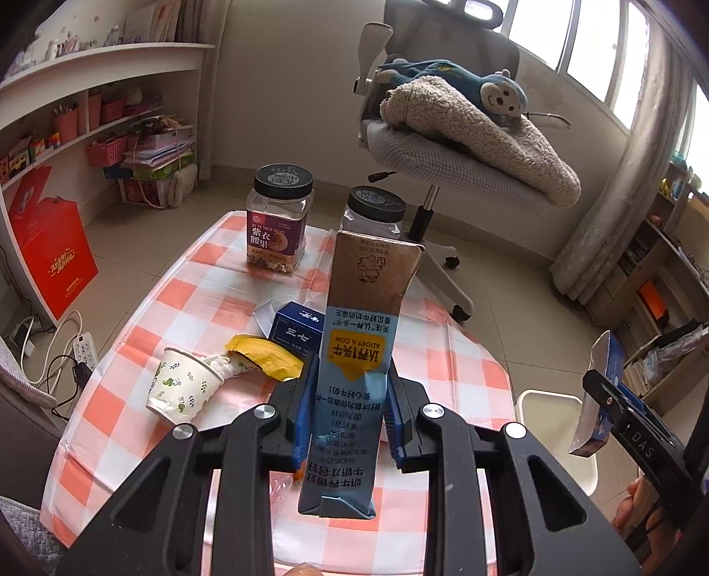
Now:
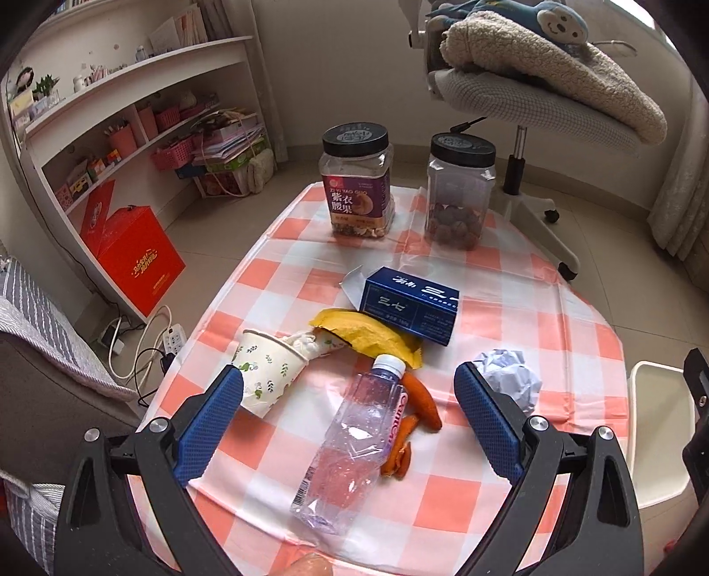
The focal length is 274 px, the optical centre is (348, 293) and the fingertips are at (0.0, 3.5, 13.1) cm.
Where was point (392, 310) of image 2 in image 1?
[298, 341]
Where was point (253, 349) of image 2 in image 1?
[175, 366]
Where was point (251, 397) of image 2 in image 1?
[175, 410]
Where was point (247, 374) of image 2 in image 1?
[170, 389]
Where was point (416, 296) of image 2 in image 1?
[319, 329]
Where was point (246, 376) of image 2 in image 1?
[170, 391]
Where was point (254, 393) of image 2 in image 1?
[178, 406]
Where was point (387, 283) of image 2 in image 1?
[295, 317]
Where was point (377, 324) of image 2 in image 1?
[284, 351]
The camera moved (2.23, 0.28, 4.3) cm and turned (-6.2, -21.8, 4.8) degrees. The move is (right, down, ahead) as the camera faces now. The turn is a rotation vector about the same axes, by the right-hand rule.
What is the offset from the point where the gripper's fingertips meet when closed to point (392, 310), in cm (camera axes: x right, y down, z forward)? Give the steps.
In image 1: (298, 341)
Lens distortion: too large to triangulate
Depth ≈ 29.6 cm
Right of the camera = (x − centre x) × depth ÷ focal length = (392 − 348) × 29.6 ÷ 274 = 4.8 cm
Down from the camera = (y − centre y) × depth ÷ focal length = (310 − 293) × 29.6 ÷ 274 = 1.8 cm
Offset = (right, down, depth) − fingertips = (4.8, 1.8, 29.6) − (0.0, 3.5, 13.1) = (4.8, -1.7, 16.5) cm
Would closing now pinch that exact spot? no
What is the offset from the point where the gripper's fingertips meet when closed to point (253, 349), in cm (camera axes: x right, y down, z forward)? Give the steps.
In image 1: (175, 366)
Lens distortion: too large to triangulate
Depth ≈ 27.3 cm
Right of the camera ≈ -10.1 cm
Down from the camera ≈ 5.9 cm
Offset = (right, down, depth) − fingertips = (-10.1, 5.9, 27.3) − (0.0, 3.5, 13.1) = (-10.1, 2.4, 14.2) cm
Would closing now pinch that exact spot? no
